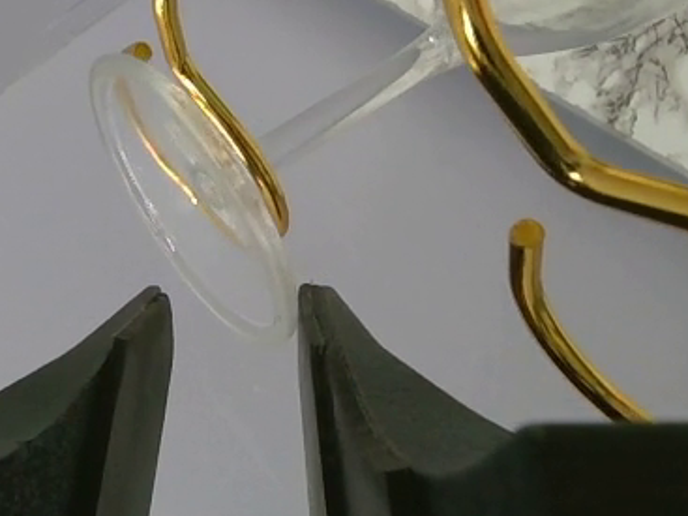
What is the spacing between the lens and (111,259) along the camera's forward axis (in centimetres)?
50.1

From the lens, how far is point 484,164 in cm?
53.2

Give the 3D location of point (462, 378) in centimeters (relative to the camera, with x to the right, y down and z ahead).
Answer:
(7.0, 7.1, 45.7)

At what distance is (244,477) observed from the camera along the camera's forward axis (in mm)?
430

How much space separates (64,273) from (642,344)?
376 millimetres

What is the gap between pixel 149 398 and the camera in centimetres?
12.1

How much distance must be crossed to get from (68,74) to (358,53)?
0.243 meters

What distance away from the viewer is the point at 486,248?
0.499 metres

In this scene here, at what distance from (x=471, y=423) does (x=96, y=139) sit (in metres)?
0.526

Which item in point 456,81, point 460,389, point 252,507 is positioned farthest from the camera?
point 456,81

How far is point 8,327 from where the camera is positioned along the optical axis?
0.477 metres

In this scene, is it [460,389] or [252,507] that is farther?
[460,389]

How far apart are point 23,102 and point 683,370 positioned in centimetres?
51.5

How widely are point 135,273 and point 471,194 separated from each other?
238 mm

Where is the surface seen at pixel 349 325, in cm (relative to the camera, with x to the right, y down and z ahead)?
(0.1, 1.1, 11.8)

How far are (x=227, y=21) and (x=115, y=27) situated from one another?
100 millimetres

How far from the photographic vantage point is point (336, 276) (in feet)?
1.612

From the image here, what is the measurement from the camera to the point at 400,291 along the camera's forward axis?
48.6cm

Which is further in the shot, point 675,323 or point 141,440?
point 675,323

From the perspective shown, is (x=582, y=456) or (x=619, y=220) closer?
(x=582, y=456)

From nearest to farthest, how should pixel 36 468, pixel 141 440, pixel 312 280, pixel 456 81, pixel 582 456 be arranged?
pixel 582 456
pixel 36 468
pixel 141 440
pixel 312 280
pixel 456 81

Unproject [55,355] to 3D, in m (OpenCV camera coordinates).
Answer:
(-0.188, 0.064, 0.467)

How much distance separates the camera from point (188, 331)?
474 mm
